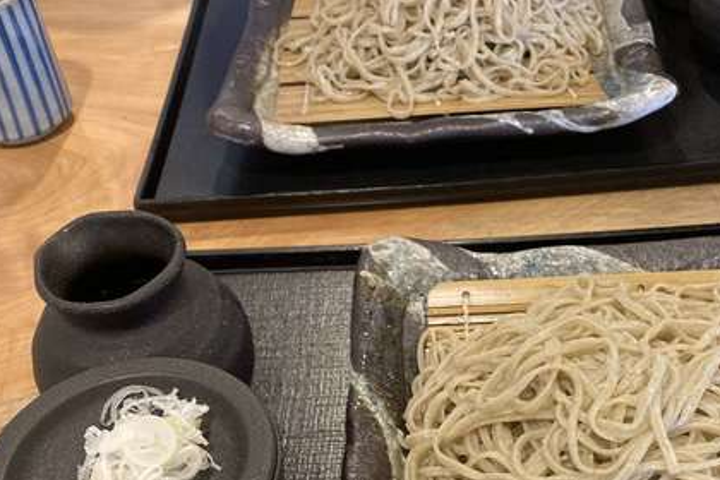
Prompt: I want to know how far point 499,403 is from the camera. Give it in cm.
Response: roughly 48.8 centimetres

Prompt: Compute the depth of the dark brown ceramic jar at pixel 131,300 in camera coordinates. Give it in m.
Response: roughly 0.500 metres

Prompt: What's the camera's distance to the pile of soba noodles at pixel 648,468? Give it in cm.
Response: roughly 46.1 centimetres

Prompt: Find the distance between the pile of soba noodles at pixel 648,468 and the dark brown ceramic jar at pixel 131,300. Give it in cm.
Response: roughly 18.3 centimetres

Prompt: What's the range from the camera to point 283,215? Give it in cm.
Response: roughly 65.5 centimetres

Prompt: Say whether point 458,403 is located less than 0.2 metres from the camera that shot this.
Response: no

